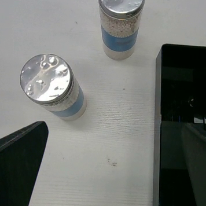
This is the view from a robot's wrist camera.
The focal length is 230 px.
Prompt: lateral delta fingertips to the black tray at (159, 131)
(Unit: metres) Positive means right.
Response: 0.060

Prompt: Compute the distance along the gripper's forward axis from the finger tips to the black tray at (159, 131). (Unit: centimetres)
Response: 10.0

